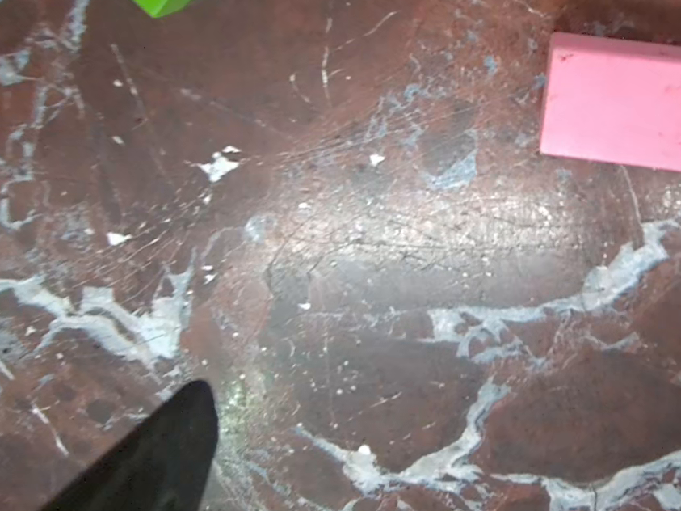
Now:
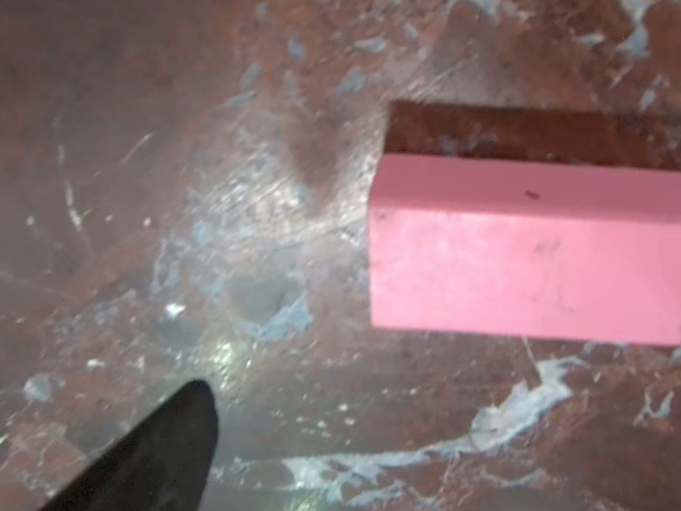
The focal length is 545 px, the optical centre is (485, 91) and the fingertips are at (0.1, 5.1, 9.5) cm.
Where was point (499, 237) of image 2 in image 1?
[640, 78]
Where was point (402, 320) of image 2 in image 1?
[563, 147]
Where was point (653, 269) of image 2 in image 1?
out of view
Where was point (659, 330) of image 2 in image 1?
out of view
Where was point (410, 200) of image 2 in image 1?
[582, 46]
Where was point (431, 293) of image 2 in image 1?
[588, 123]
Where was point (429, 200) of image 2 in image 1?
[595, 47]
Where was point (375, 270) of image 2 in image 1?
[551, 104]
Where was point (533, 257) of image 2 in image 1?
[662, 97]
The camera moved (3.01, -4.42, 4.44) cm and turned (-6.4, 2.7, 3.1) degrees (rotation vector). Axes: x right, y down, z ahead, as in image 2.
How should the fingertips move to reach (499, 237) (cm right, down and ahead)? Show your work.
Match in image 1: (640, 78)
Lens distortion: small
With the camera's turn undone = (640, 78) rotated by (6.4, -2.7, -3.1) degrees = (611, 10)
Disparity in y = 10 − 237 = -227 px
Pixels from centre = 10 − 91 = -81 px
Depth = (focal length × move down − pixels from centre × move ahead) / disparity = (545 × (-4.42) − (-81) × 4.44) / (-227) = (-2408.9 − (-359.64)) / (-227) = -2049.26 / (-227) = 9.0 cm
Right of the camera = (x − centre x) × depth / focal length = (499 − 485) × 9.0 / 545 = 0.2 cm
Down from the camera = (y − centre y) × depth / focal length = (237 − 91) × 9.0 / 545 = 2.4 cm
From the fingertips = (right, down, depth) − fingertips = (0.2, 2.4, 9.0) − (0.1, 5.1, 9.5) = (0.1, -2.7, -0.5) cm
Is that point where the fingertips would close? no
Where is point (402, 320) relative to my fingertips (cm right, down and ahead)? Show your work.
Match in image 1: (563, 147)
Lens distortion: small
With the camera's turn undone = (563, 147) rotated by (6.4, -2.7, -3.1) degrees = (538, 82)
Disparity in y = 82 − 320 = -238 px
Pixels from centre = 82 − 91 = -9 px
Depth = (focal length × move down − pixels from centre × move ahead) / disparity = (545 × (-4.42) − (-9) × 4.44) / (-238) = (-2408.9 − (-39.96)) / (-238) = -2368.94 / (-238) = 10.0 cm
Right of the camera ≈ -1.5 cm
Down from the camera ≈ 3.9 cm
From the fingertips = (right, down, depth) − fingertips = (-1.5, 3.9, 10.0) − (0.1, 5.1, 9.5) = (-1.6, -1.2, 0.5) cm
Is that point where the fingertips would close? maybe
